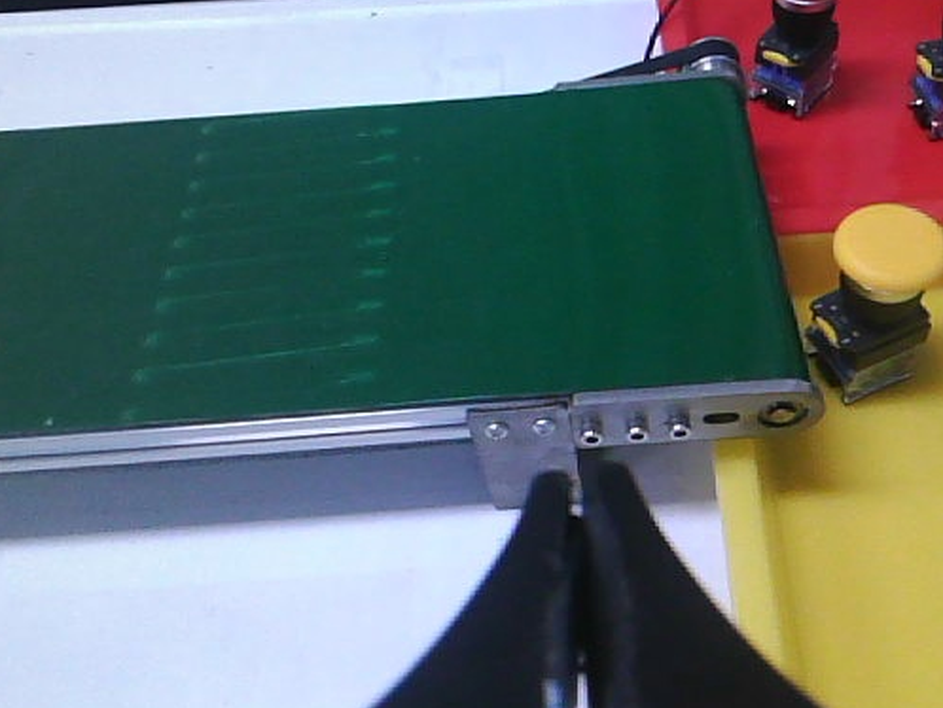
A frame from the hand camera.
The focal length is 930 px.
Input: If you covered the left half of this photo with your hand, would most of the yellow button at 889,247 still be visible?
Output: yes
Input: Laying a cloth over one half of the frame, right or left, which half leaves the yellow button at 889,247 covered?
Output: right
